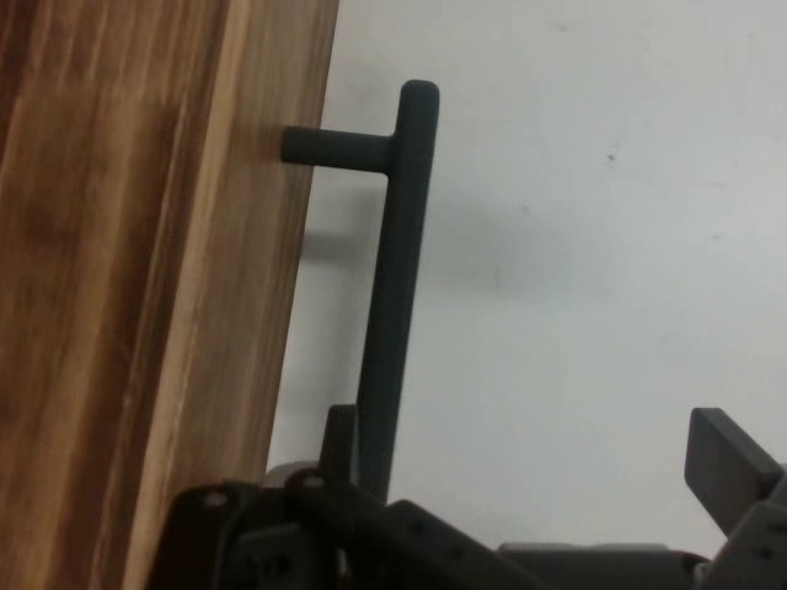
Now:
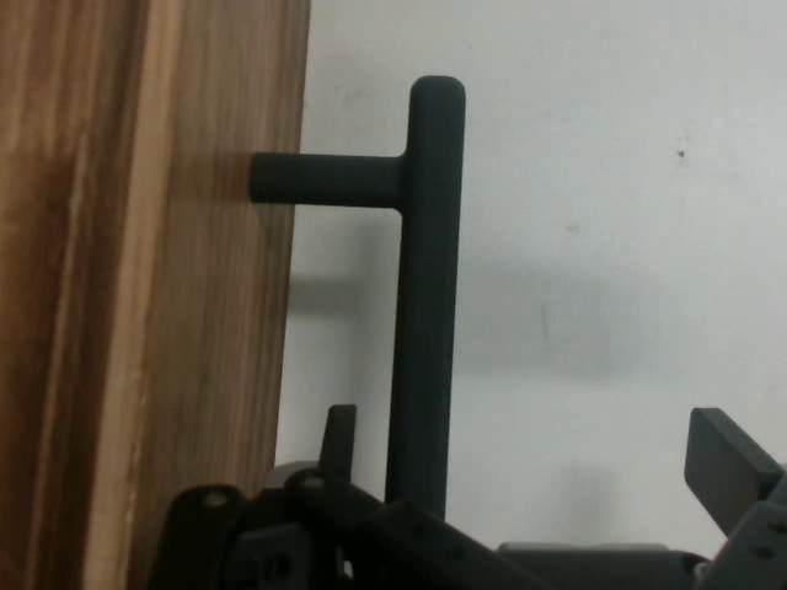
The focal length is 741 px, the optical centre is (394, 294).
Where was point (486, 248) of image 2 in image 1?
[455, 220]
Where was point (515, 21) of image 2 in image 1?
[492, 46]
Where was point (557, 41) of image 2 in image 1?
[523, 63]
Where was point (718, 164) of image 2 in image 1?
[639, 167]
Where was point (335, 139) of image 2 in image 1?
[343, 127]
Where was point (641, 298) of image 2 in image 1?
[571, 266]
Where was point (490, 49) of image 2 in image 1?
[470, 66]
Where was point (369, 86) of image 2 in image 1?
[373, 88]
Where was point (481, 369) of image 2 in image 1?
[443, 313]
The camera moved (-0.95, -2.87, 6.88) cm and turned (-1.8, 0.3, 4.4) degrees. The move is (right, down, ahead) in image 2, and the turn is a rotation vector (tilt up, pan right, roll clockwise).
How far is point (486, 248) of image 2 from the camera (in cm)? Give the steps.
In image 1: (455, 220)
Lens distortion: small
Without the rotation = (455, 220) rotated by (1.8, -0.3, -4.4) degrees = (445, 192)
Shift in y = 192 - 248 = -56 px
Pixels from centre = 192 - 294 = -102 px
Depth = (focal length * move down - pixels from centre * move ahead) / shift = (741 * (-2.87) - (-102) * 6.88) / (-56) = (-2126.67 - (-701.76)) / (-56) = -1424.91 / (-56) = 25.4 cm
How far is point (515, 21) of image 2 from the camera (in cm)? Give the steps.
In image 1: (492, 46)
Lens distortion: small
Without the rotation = (492, 46) rotated by (1.8, -0.3, -4.4) degrees = (469, 13)
Shift in x = 469 - 515 = -46 px
Pixels from centre = 469 - 394 = 75 px
Depth = (focal length * move right - pixels from centre * move ahead) / shift = (741 * (-0.95) - 75 * 6.88) / (-46) = (-703.95 - 516) / (-46) = -1219.95 / (-46) = 26.5 cm
